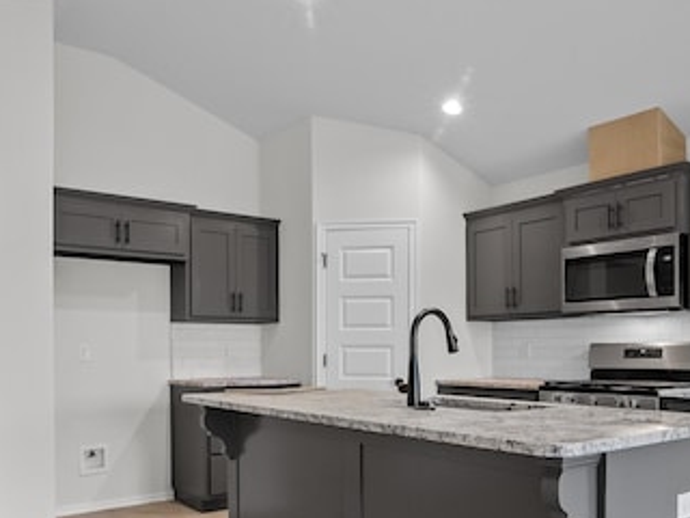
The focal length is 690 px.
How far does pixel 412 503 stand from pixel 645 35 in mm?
2911

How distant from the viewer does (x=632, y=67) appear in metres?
4.16

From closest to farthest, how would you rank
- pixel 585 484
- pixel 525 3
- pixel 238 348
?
pixel 585 484, pixel 525 3, pixel 238 348

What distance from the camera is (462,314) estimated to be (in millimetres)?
5605

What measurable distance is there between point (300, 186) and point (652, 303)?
2.68 meters

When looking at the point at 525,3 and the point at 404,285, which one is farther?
the point at 404,285

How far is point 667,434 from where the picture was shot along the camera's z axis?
1.86 metres

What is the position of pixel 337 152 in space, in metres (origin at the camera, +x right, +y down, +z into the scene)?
(-0.06, -0.80, 5.46)

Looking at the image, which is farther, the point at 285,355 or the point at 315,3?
the point at 285,355

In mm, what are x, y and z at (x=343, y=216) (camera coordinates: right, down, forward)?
(-8, -306, 5419)

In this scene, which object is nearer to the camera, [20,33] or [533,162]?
[20,33]

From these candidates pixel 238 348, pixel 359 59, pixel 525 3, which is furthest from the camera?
pixel 238 348

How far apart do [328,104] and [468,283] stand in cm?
179

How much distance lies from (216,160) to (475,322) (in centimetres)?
251

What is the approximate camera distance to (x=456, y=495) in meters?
2.21

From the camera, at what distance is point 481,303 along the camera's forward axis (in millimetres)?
5495

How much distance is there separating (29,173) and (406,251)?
2699mm

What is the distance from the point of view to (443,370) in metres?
5.37

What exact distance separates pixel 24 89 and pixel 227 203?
6.21 feet

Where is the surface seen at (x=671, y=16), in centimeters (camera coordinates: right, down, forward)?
(167, -122, 371)

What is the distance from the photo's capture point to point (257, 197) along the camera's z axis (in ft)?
19.6

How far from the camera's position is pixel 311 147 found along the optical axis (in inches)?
212

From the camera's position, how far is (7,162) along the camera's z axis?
4142mm
